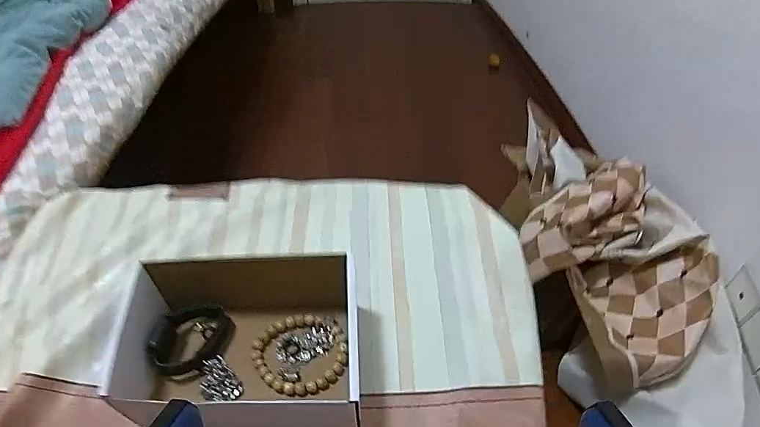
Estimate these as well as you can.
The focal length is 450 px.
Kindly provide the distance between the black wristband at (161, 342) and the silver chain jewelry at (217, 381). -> 5.6 centimetres
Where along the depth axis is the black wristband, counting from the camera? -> 32.9 centimetres
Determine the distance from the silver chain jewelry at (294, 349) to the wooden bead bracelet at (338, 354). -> 3.8 centimetres
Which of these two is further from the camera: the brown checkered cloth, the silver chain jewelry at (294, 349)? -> The brown checkered cloth
